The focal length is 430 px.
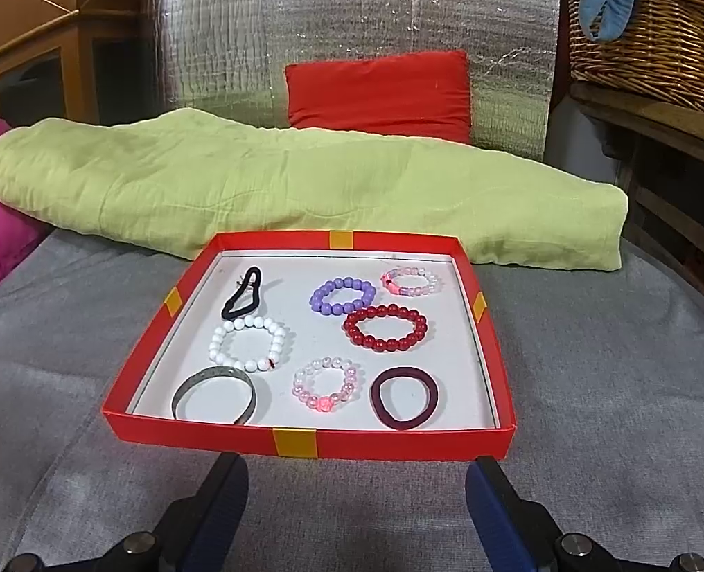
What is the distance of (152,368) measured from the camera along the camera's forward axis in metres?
0.307

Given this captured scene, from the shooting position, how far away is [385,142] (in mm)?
551

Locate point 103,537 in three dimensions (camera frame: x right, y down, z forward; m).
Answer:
(-0.146, 0.139, 0.184)

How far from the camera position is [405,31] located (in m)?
0.861

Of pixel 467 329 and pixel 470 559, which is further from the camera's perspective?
pixel 467 329

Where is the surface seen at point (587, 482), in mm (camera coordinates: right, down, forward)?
(152, 120, 221)

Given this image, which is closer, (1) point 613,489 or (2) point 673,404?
(1) point 613,489

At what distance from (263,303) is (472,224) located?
23.9cm

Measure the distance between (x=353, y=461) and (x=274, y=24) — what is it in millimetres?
996

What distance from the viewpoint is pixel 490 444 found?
0.229 metres

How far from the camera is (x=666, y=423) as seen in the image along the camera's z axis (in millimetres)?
259

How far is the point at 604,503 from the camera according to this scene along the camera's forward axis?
20.4cm

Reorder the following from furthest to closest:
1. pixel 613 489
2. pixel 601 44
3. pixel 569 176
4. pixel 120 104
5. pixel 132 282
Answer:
1. pixel 120 104
2. pixel 601 44
3. pixel 569 176
4. pixel 132 282
5. pixel 613 489

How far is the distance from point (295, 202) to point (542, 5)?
78.5 cm

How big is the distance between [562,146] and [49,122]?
109.6cm

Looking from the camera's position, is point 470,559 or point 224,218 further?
point 224,218

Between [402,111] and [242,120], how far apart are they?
16.26 inches

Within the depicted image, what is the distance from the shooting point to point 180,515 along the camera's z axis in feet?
0.251

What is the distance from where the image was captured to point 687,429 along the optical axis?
250mm

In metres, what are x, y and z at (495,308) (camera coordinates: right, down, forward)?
(0.139, 0.019, 0.395)

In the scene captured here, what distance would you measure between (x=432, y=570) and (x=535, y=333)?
246mm

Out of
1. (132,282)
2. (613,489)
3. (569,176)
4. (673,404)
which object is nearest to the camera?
(613,489)

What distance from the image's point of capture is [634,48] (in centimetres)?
49.6
